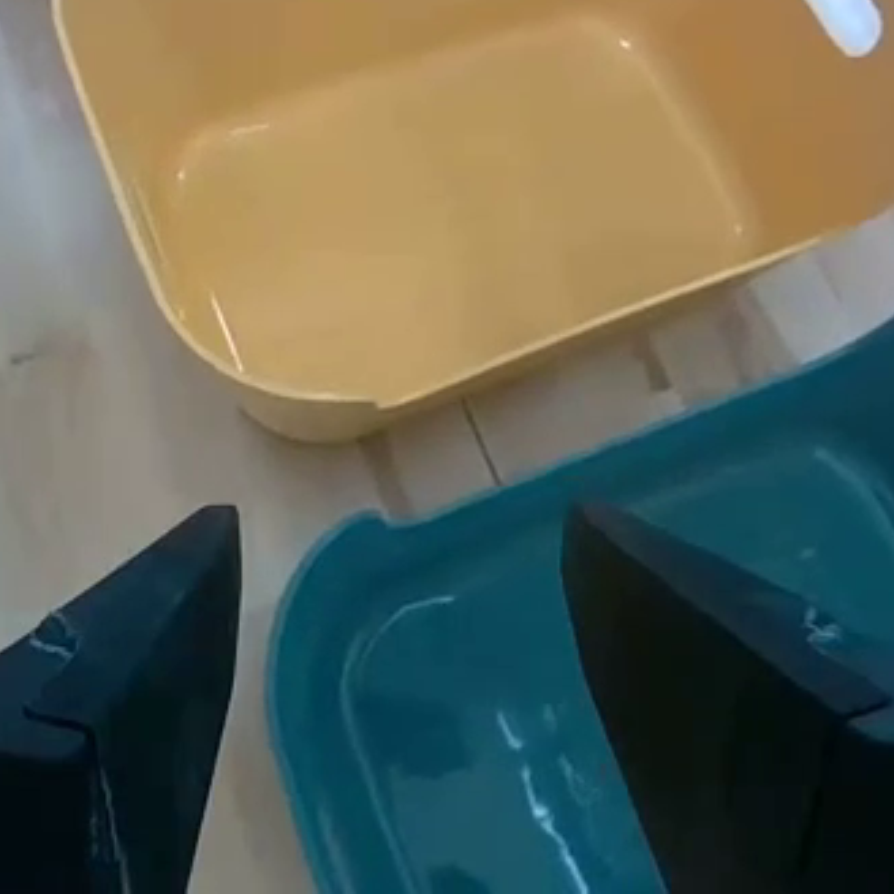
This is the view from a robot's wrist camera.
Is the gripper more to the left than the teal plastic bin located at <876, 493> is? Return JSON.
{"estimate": true}
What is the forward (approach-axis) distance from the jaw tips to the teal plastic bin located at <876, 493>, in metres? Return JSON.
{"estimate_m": 0.215}
